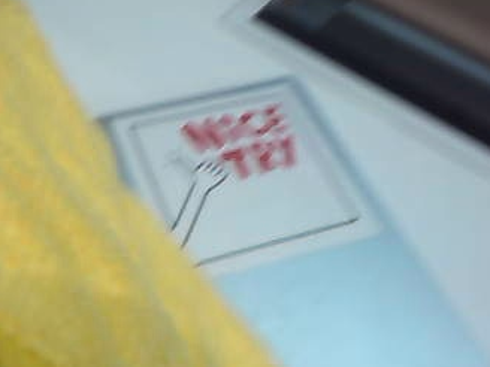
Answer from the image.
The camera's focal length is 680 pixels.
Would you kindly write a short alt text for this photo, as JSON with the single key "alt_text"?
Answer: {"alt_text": "Blurry close-up of a pale square with red lettering and a line drawing, partly covered by something yellow."}
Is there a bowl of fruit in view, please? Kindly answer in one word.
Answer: No
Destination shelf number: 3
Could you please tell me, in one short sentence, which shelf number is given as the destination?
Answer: The destination is shelf number 3.
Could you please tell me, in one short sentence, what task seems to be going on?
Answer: The task isn't clear from this blurry view, though the camera seems to be moving close over a surface with a printed square on it.
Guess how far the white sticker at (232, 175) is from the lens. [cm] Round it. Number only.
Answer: 29
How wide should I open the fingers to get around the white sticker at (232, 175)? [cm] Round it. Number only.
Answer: 9
